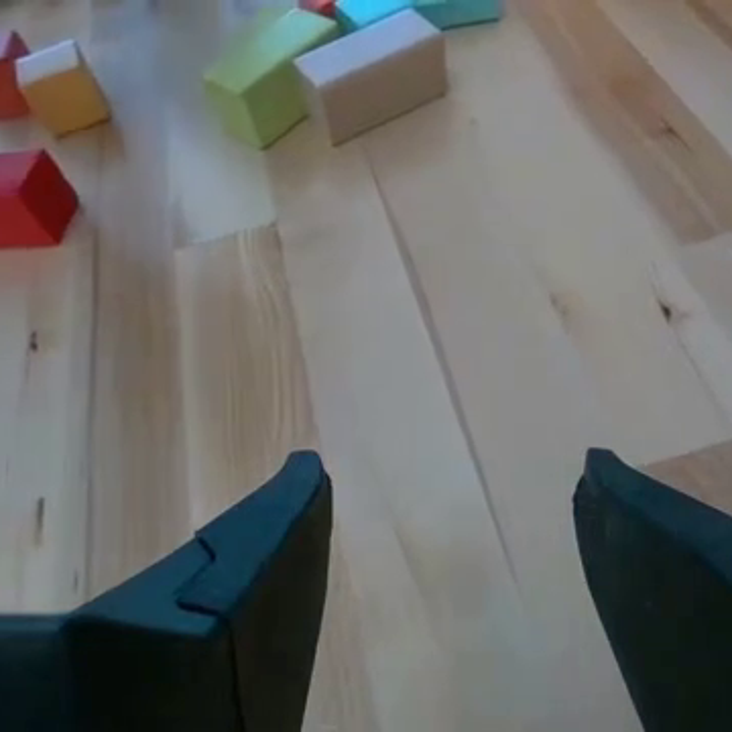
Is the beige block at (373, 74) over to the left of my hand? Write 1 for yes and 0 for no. 1
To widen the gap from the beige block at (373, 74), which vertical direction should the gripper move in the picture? Down
